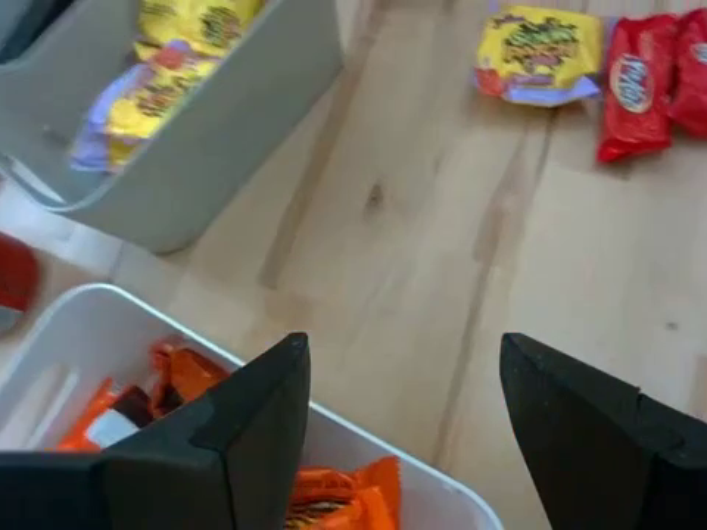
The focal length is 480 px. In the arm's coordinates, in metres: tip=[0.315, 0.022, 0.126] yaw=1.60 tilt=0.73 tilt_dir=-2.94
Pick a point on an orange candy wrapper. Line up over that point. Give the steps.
Orange candy wrapper: at (340, 501)
Going straight down, the gripper lands at: (425, 404)
Error right in the image ~ -0.036 m
Error up in the image ~ -0.041 m
Image right, in the arm's axes = (cos(yaw), sin(yaw)) = (cos(1.60), sin(1.60)) = (-0.029, 1.000)
Image up, in the arm's axes = (-sin(yaw), cos(yaw)) = (-1.000, -0.029)
Move = error right * image right + error up * image up = -0.036 * (-0.029, 1.000) + (-0.041) * (-1.000, -0.029) = (0.042, -0.035) m
Target = tip + move = (0.315, 0.022) + (0.042, -0.035) = (0.357, -0.013) m
Distance to move = sqrt(0.042**2 + (-0.035)**2) = 0.055 m
Lined up already (within 0.02 m)? 0.055 >= 0.02, so no
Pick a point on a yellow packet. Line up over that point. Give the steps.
Yellow packet: at (541, 43)
Going straight down, the gripper lands at: (425, 404)
Error right in the image ~ 0.076 m
Error up in the image ~ 0.195 m
Image right, in the arm's axes = (cos(yaw), sin(yaw)) = (cos(1.60), sin(1.60)) = (-0.029, 1.000)
Image up, in the arm's axes = (-sin(yaw), cos(yaw)) = (-1.000, -0.029)
Move = error right * image right + error up * image up = 0.076 * (-0.029, 1.000) + 0.195 * (-1.000, -0.029) = (-0.197, 0.070) m
Target = tip + move = (0.315, 0.022) + (-0.197, 0.070) = (0.118, 0.092) m
Distance to move = sqrt((-0.197)**2 + 0.070**2) = 0.209 m
Lined up already (within 0.02 m)? 0.209 >= 0.02, so no
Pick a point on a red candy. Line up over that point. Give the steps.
Red candy: at (635, 127)
Going straight down, the gripper lands at: (425, 404)
Error right in the image ~ 0.114 m
Error up in the image ~ 0.133 m
Image right, in the arm's axes = (cos(yaw), sin(yaw)) = (cos(1.60), sin(1.60)) = (-0.029, 1.000)
Image up, in the arm's axes = (-sin(yaw), cos(yaw)) = (-1.000, -0.029)
Move = error right * image right + error up * image up = 0.114 * (-0.029, 1.000) + 0.133 * (-1.000, -0.029) = (-0.136, 0.110) m
Target = tip + move = (0.315, 0.022) + (-0.136, 0.110) = (0.179, 0.132) m
Distance to move = sqrt((-0.136)**2 + 0.110**2) = 0.175 m
Lined up already (within 0.02 m)? 0.175 >= 0.02, so no
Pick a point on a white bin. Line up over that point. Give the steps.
White bin: at (11, 108)
Going straight down, the gripper lands at: (425, 404)
Error right in the image ~ -0.231 m
Error up in the image ~ 0.166 m
Image right, in the arm's axes = (cos(yaw), sin(yaw)) = (cos(1.60), sin(1.60)) = (-0.029, 1.000)
Image up, in the arm's axes = (-sin(yaw), cos(yaw)) = (-1.000, -0.029)
Move = error right * image right + error up * image up = -0.231 * (-0.029, 1.000) + 0.166 * (-1.000, -0.029) = (-0.159, -0.236) m
Target = tip + move = (0.315, 0.022) + (-0.159, -0.236) = (0.156, -0.214) m
Distance to move = sqrt((-0.159)**2 + (-0.236)**2) = 0.285 m
Lined up already (within 0.02 m)? 0.285 >= 0.02, so no
